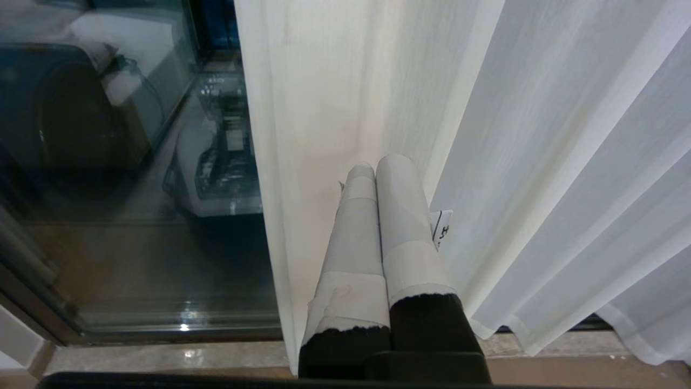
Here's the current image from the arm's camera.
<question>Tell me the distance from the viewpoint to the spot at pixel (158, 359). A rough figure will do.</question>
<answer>~98 cm</answer>
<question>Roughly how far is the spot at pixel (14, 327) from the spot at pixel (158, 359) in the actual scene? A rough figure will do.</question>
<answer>~36 cm</answer>
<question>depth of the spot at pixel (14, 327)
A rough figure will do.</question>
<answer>~89 cm</answer>
